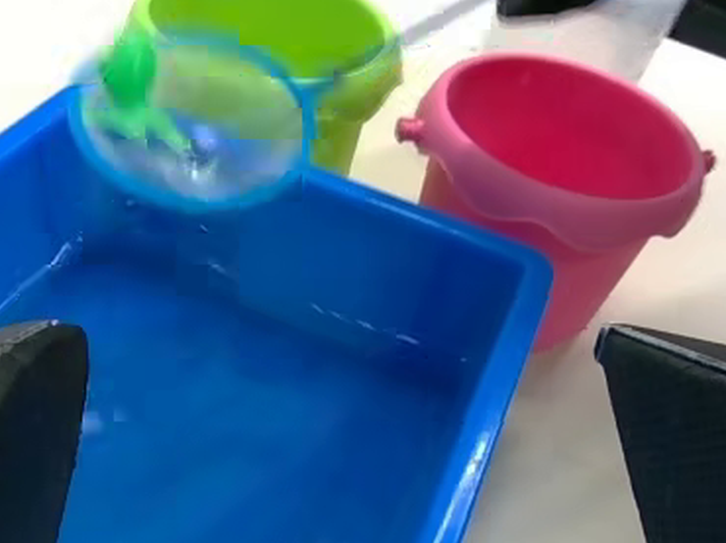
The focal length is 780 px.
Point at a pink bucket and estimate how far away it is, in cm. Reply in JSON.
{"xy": [552, 153], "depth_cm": 35.0}
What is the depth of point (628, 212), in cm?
27.3
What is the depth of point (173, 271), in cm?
32.1
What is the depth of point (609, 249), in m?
0.283
